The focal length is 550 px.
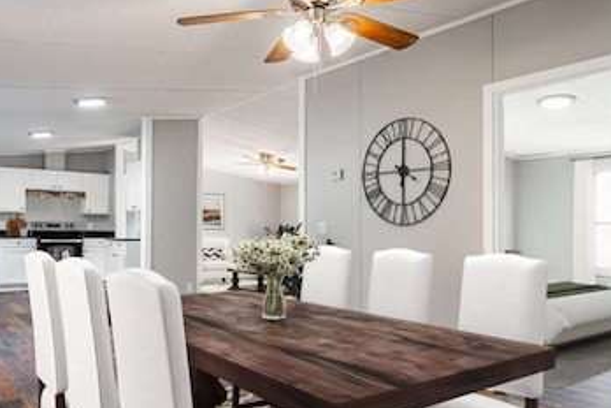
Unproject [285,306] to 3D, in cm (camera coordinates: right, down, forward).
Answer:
(-10, 48, 252)

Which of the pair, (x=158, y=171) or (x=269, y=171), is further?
(x=269, y=171)

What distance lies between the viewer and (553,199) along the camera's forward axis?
8.46 metres

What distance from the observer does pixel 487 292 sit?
2.49 meters

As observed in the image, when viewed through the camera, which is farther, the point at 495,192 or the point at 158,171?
the point at 158,171

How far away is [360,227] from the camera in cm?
459

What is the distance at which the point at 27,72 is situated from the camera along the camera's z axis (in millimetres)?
4279

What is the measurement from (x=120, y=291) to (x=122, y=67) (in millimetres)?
3433

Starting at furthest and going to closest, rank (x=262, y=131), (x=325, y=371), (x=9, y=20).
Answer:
(x=262, y=131) > (x=9, y=20) > (x=325, y=371)

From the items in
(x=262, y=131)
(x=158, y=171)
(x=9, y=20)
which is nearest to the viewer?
(x=9, y=20)

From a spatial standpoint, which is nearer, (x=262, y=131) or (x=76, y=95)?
(x=76, y=95)

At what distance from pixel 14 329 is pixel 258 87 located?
142 inches

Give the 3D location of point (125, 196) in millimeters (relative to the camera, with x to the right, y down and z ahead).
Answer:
(-3259, -141, 9593)

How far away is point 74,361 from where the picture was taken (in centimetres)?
174

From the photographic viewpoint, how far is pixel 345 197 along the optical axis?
474cm

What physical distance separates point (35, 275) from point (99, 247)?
23.7 ft

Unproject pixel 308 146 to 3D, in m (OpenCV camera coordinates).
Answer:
(0.00, -0.52, 5.14)

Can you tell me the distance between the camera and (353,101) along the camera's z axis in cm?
470

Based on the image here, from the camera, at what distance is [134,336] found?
4.26 ft

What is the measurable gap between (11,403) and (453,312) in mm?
2989

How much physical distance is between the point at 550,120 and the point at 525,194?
265cm

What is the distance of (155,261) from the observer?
632cm

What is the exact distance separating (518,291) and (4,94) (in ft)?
15.3
